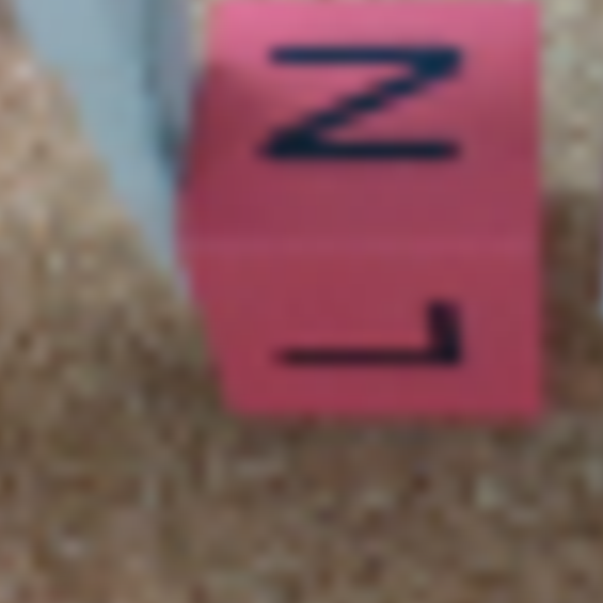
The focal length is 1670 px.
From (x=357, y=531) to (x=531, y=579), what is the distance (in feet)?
0.070

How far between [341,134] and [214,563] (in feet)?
0.196

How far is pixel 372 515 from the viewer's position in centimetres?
20.0

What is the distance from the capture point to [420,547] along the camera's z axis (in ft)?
0.647

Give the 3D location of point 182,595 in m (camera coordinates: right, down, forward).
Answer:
(-0.014, 0.034, 0.198)

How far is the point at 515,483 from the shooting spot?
199 mm

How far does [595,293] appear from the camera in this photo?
0.208 metres

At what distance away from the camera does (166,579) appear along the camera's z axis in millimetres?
199

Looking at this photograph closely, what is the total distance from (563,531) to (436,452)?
1.8cm

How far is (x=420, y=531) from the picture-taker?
0.650ft

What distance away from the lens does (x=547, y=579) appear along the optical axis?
0.636 ft

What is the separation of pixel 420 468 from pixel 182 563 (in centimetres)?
3.0

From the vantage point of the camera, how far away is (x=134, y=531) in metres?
0.203

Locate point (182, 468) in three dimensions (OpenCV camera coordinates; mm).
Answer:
(-14, 20, 205)

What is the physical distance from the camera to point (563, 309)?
8.19 inches

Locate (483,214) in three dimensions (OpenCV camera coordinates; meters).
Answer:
(0.018, -0.008, 0.161)
